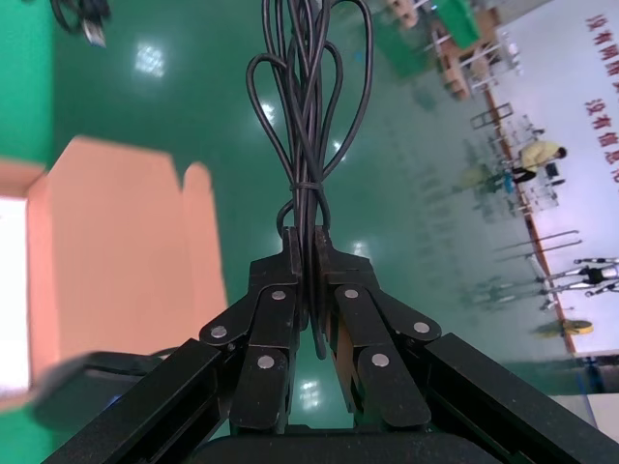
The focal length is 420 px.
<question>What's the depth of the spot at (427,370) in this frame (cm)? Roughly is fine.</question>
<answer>10cm from the camera.</answer>
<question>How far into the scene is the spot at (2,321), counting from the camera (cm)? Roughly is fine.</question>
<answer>I'd say 42cm.</answer>
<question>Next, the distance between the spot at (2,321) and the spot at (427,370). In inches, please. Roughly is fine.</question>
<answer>Just about 19in.</answer>
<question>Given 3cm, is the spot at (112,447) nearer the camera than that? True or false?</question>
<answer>false</answer>
